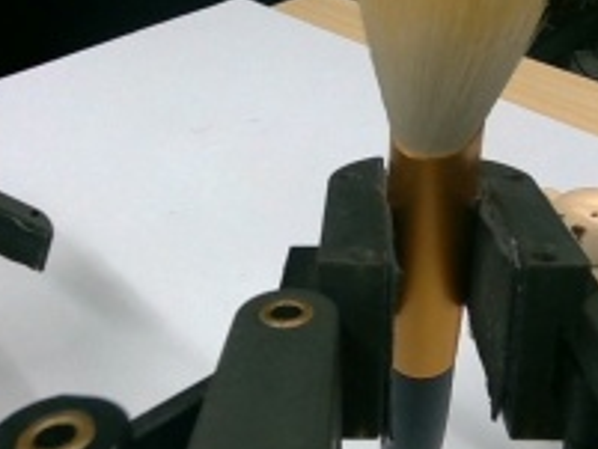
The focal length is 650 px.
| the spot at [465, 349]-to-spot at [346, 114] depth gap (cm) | 16.5 |
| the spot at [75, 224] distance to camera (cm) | 38.2 |
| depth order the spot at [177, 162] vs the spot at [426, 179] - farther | spot at [177, 162] |
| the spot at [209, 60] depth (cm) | 53.2 |
